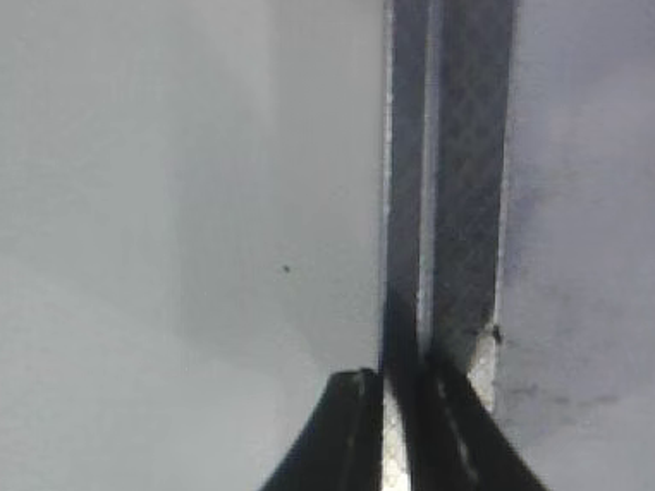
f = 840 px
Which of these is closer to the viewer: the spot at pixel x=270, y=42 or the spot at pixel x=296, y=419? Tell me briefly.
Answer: The spot at pixel x=270, y=42, I think.
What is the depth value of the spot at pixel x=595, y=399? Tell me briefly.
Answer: Looks like 13.9 cm.
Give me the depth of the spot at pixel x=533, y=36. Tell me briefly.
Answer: Close to 11.8 cm.
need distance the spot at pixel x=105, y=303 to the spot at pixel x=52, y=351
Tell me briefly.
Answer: About 1.3 cm.
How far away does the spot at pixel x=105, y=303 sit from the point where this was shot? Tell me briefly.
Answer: I'd say 14.0 cm.
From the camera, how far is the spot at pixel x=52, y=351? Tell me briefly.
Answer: Roughly 14.3 cm from the viewpoint.
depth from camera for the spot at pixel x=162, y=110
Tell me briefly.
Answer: 12.8 cm from the camera.
